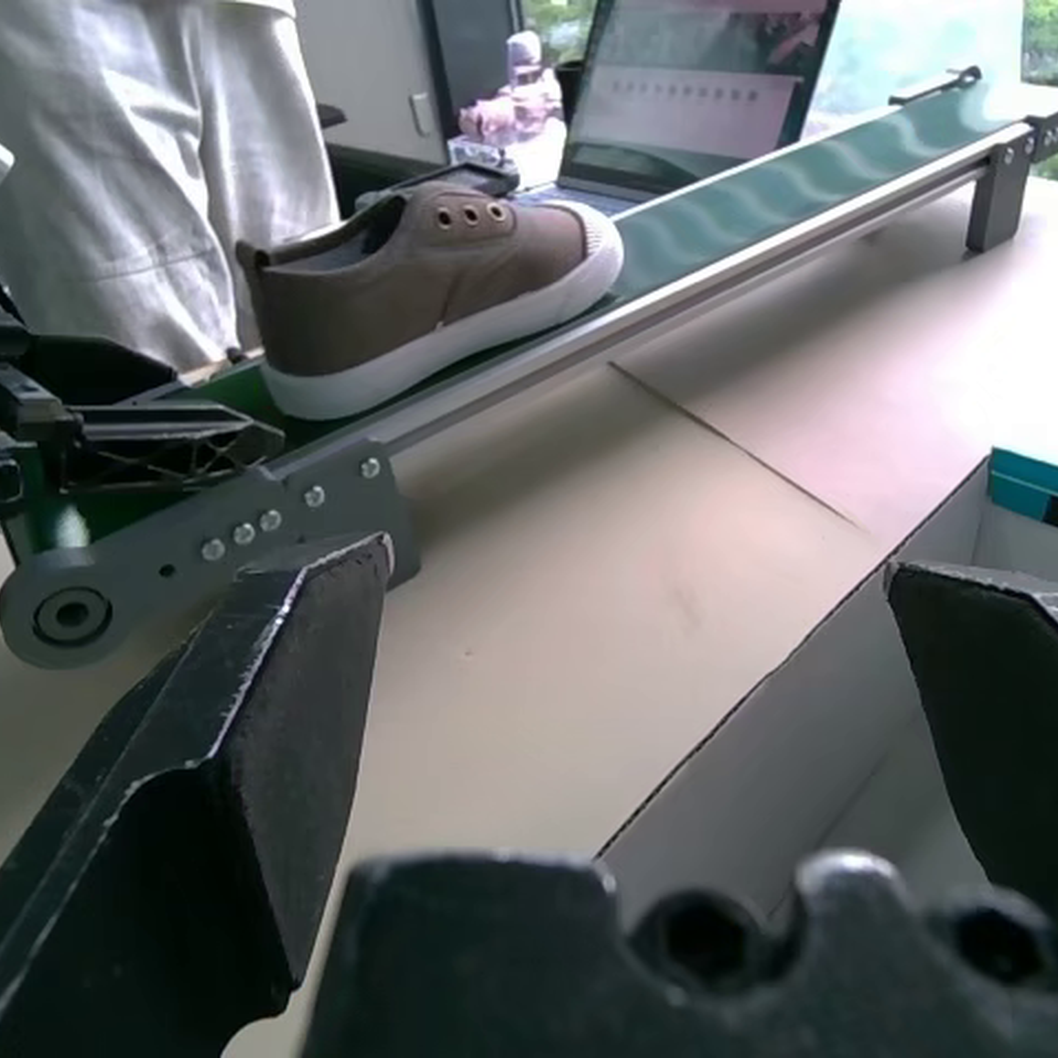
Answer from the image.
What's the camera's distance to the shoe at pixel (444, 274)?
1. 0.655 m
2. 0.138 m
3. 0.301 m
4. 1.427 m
3.
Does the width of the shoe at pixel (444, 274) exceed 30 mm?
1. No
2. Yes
2.
